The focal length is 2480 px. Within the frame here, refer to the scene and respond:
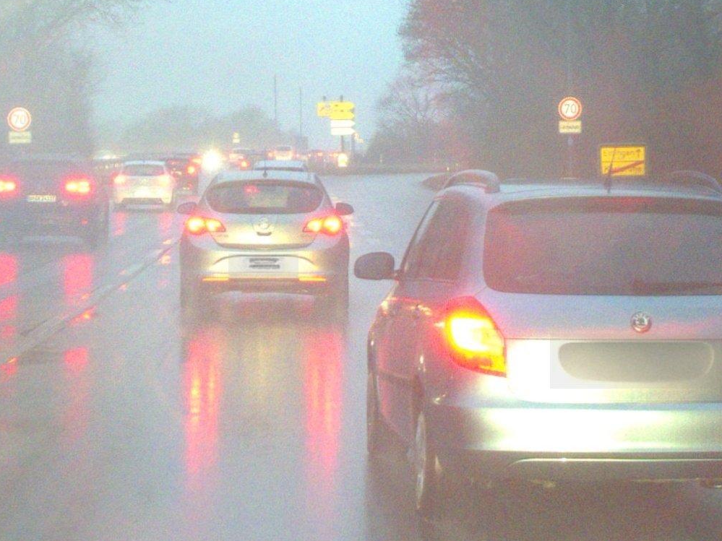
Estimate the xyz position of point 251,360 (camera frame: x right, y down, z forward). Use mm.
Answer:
(-1097, 890, 24866)

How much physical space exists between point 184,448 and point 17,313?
26394 mm

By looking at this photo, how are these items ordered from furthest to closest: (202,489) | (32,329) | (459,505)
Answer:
(32,329) > (202,489) > (459,505)

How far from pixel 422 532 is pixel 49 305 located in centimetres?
4191

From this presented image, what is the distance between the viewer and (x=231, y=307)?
24791mm

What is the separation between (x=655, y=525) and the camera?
369 inches

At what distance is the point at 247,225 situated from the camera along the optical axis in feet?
81.7

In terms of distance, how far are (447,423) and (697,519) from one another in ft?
3.29

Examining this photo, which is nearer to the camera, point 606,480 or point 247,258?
point 606,480

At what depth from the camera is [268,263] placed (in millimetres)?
24818

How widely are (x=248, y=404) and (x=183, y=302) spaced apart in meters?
1.21

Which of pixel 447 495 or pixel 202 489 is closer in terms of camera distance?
pixel 447 495

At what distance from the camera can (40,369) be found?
50.6 metres

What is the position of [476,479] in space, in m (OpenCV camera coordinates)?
(0.44, 0.79, 9.38)

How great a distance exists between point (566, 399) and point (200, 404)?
15640mm

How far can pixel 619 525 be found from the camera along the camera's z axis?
930 centimetres

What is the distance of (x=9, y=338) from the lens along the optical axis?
50.6 m

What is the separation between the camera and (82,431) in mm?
50724

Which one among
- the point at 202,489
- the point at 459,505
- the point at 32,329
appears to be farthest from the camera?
the point at 32,329

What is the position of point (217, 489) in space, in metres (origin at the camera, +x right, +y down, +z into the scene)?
(-1.43, 2.17, 24.77)

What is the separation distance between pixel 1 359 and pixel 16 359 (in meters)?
0.32

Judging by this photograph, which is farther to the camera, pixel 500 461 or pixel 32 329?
pixel 32 329

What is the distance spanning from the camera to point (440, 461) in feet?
30.7
